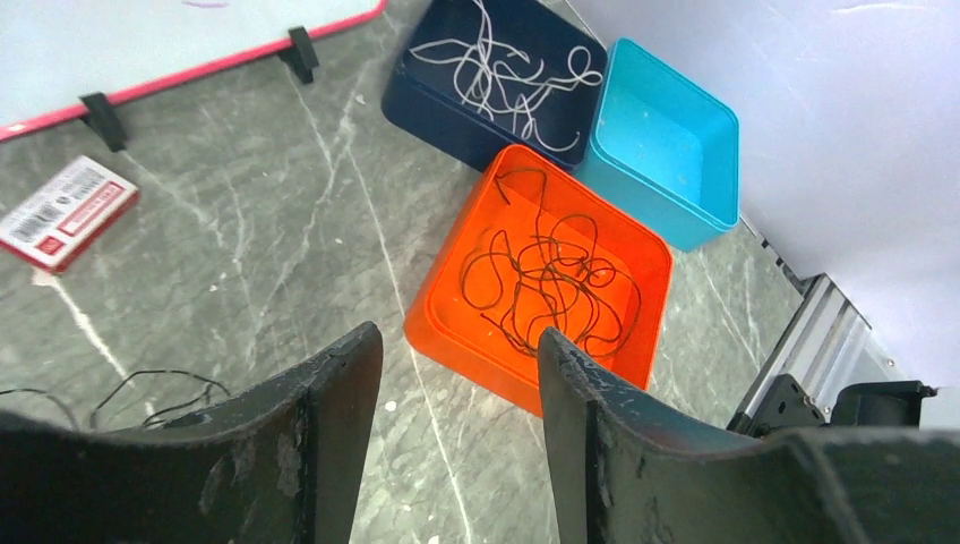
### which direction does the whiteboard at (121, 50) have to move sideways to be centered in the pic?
right

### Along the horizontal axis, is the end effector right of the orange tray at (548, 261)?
no

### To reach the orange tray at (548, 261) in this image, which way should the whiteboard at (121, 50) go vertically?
down

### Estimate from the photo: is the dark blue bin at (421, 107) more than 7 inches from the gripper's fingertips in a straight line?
yes

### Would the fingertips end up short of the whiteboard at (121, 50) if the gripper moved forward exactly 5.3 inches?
yes

